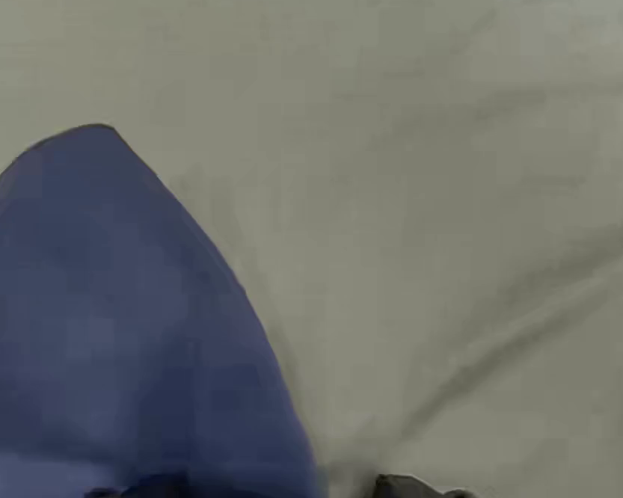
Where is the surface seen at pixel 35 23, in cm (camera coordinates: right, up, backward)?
(-17.5, 15.4, -21.6)

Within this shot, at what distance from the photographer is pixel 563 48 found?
7.86 inches

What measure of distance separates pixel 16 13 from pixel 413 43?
0.269m

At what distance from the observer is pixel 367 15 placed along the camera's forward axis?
0.664ft

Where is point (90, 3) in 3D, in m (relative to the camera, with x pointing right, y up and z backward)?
(-0.136, 0.161, -0.219)

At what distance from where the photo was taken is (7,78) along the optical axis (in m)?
0.192

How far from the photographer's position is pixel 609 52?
8.03 inches

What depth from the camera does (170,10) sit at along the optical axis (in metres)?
0.208

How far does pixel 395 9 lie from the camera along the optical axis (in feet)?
0.674

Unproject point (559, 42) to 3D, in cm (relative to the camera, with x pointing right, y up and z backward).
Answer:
(14.2, 12.1, -20.2)

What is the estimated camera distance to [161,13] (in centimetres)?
20.8

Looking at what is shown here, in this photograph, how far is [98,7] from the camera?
0.706 feet

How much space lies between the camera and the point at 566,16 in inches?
8.62
